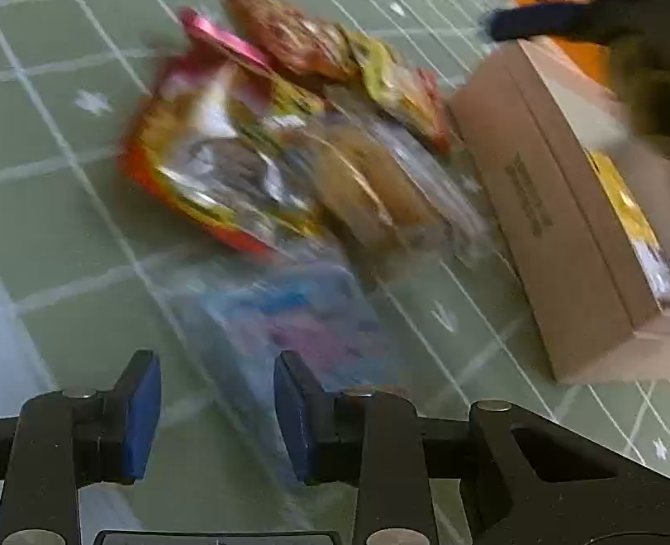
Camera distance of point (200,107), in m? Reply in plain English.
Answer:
The distance from the camera to point (200,107) is 0.235 m.
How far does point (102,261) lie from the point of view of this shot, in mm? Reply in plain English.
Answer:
The estimated depth of point (102,261) from the camera is 192 mm.
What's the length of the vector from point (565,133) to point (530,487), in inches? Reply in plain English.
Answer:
Straight-line distance, point (565,133) to point (530,487): 10.7 in.
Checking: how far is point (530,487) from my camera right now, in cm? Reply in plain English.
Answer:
Along the camera's viewing axis, point (530,487) is 7.4 cm out.
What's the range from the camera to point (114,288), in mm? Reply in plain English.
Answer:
The depth of point (114,288) is 190 mm.
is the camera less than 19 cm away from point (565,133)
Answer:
No.
